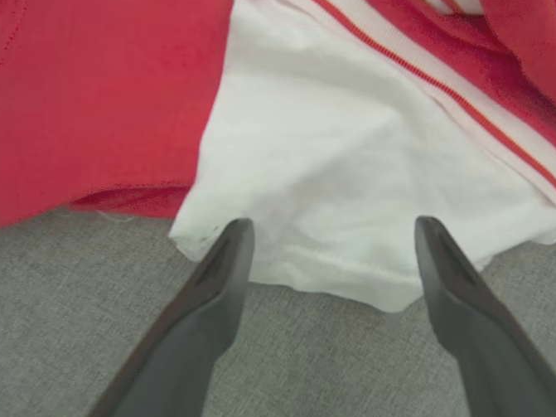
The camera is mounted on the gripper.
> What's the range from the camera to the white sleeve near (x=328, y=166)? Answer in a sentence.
The distance between the lens and the white sleeve near (x=328, y=166) is 12.8 cm.
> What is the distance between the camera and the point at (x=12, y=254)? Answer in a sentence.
The point at (x=12, y=254) appears at a camera distance of 15.3 cm.
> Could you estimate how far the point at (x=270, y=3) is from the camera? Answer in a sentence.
In camera coordinates, the point at (x=270, y=3) has a depth of 12.5 cm.
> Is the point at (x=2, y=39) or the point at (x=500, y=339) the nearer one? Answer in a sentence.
In the depth comparison of the point at (x=2, y=39) and the point at (x=500, y=339), the closer one is the point at (x=500, y=339).
